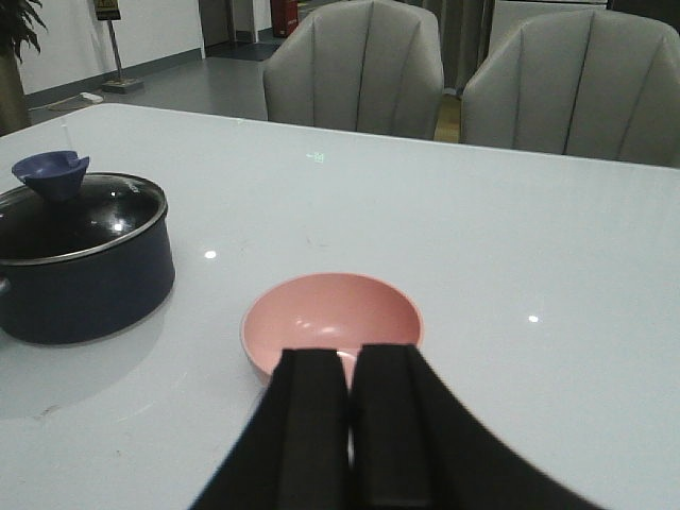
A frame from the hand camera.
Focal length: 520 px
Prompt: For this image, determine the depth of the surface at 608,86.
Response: 1.130 metres

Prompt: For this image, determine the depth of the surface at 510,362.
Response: 0.430 metres

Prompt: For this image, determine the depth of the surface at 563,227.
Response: 0.624 metres

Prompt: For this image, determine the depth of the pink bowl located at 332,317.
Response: 0.440 metres

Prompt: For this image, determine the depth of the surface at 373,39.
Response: 1.338 metres

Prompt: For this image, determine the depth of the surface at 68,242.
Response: 0.425 metres

